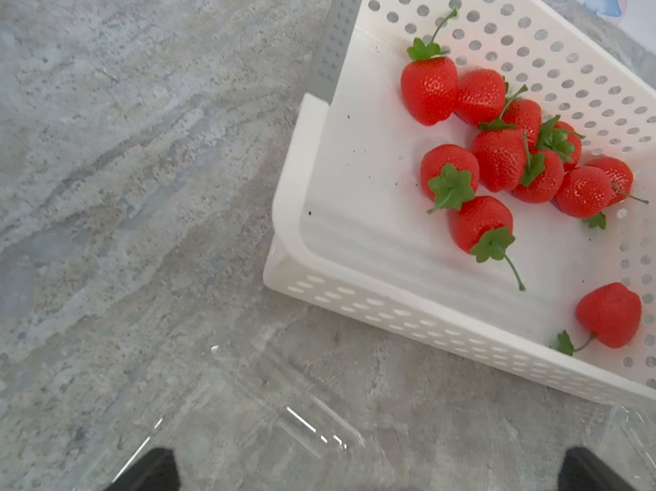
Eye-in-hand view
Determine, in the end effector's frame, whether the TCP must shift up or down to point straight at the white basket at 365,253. down
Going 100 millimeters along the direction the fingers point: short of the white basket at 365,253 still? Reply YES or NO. YES
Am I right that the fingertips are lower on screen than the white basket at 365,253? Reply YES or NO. YES
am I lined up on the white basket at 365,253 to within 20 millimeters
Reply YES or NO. NO
